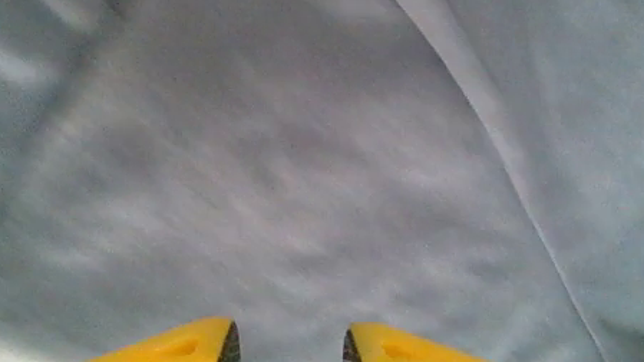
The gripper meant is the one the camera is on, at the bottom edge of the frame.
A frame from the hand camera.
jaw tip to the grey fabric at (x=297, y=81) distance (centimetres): 8.4
